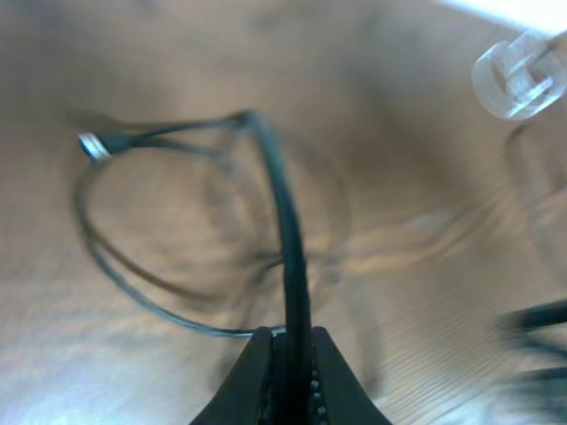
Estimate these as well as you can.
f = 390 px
(1) How far away does point column 13, row 344 sit from the point where this was shot, in cm? A rough figure will do. Digits only.
Solution: 21
(2) Does the gap between the lens and point column 138, row 275 exceed 10 cm? Return a boolean.
Solution: True
(3) In this picture, how far from the camera is point column 77, row 84, in cm? A rough figure will do. Digits only.
Solution: 25
(4) In this picture, how far from the camera is point column 364, row 73, in cm? A rough figure will do. Digits only.
Solution: 41
(5) Camera-to-point column 445, row 321 range, in cm? A rough figure will do. Digits only.
Solution: 42
(6) Tell me how far it is between point column 104, row 403 and point column 122, row 313. Use cm. A rough figure will do. Digits only.
Solution: 5
